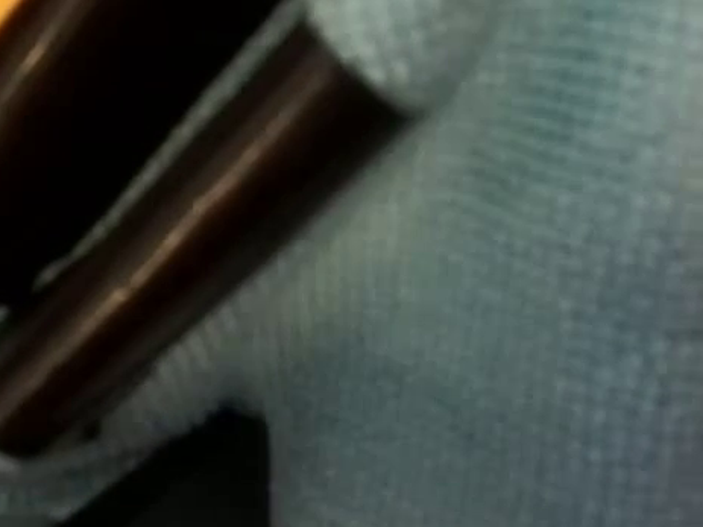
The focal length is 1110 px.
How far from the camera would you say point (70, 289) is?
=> 11.5 centimeters.
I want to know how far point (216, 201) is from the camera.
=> 10.9 centimeters.
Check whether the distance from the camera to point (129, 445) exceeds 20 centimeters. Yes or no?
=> No.
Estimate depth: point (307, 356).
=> 13.3 centimeters.
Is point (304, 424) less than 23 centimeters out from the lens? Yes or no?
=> Yes.
